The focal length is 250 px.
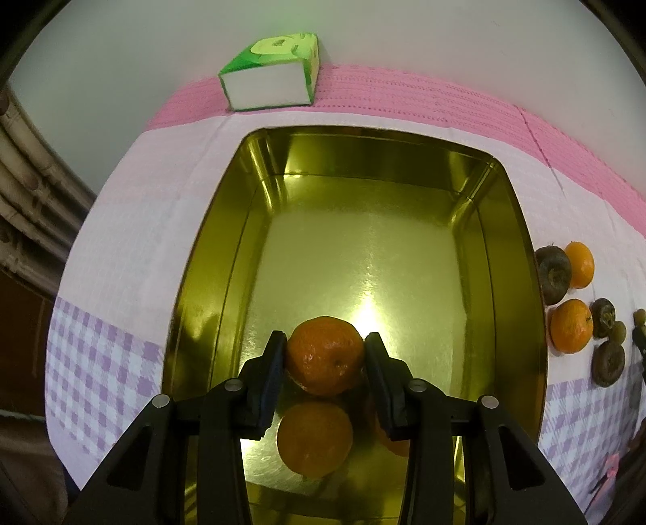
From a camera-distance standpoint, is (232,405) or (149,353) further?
(149,353)

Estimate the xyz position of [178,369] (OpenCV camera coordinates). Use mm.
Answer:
(-67, 44, 94)

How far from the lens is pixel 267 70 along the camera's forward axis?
0.18 meters

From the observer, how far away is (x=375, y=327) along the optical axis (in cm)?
13.6

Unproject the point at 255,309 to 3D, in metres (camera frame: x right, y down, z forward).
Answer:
(-0.040, 0.022, 0.142)

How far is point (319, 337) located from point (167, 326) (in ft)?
0.36

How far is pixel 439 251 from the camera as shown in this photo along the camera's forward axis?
0.15 m

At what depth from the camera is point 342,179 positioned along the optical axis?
176mm

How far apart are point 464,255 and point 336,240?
8.8 cm

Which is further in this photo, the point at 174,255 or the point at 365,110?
the point at 365,110

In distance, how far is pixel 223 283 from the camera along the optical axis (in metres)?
0.14

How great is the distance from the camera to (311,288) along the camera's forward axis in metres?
0.15

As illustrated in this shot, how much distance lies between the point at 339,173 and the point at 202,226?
10.7 cm

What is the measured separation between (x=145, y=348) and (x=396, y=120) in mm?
297

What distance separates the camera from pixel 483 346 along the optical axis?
126 millimetres

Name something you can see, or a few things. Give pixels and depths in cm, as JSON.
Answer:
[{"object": "open gold tin", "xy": [363, 242], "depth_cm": 15.6}, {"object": "orange mandarin", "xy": [325, 364], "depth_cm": 9.8}]

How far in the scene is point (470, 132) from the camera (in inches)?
8.00

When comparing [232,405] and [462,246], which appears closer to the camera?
[232,405]
